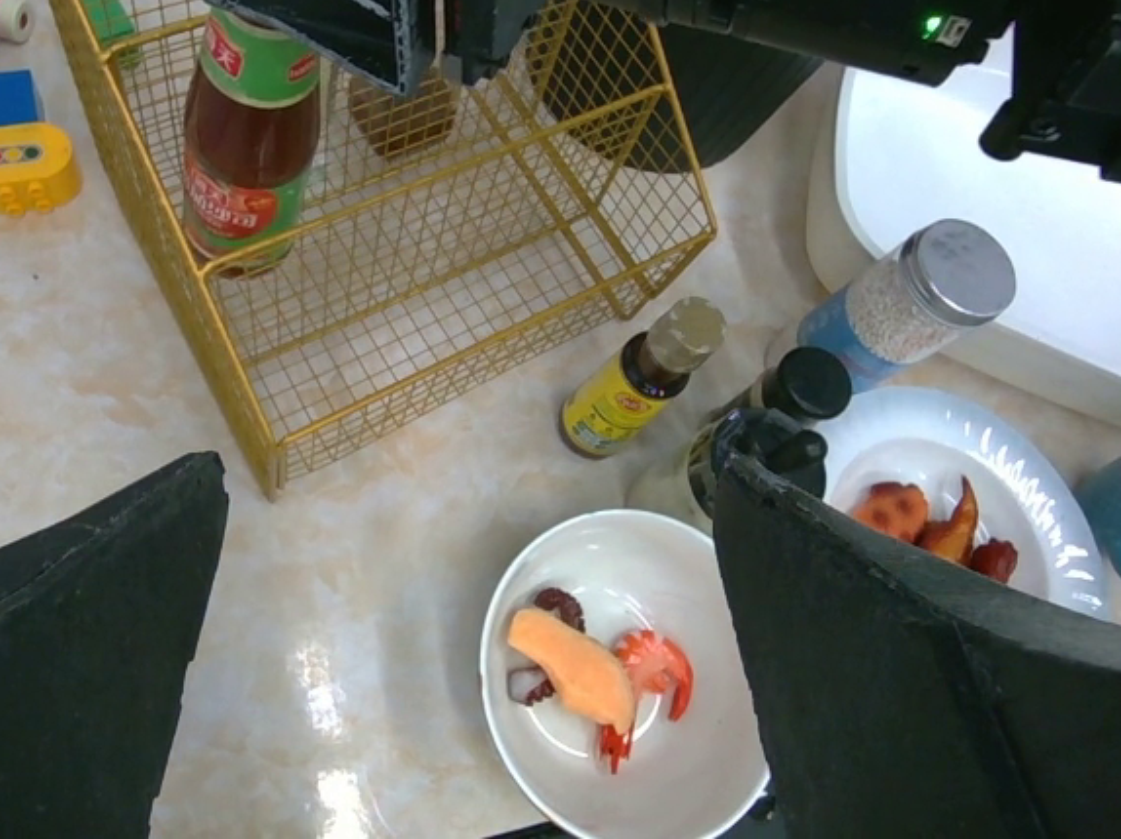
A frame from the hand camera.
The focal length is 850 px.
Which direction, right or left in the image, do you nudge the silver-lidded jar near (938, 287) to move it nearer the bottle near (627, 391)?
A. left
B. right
A. left

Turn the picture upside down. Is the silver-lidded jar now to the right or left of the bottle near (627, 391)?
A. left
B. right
A. left

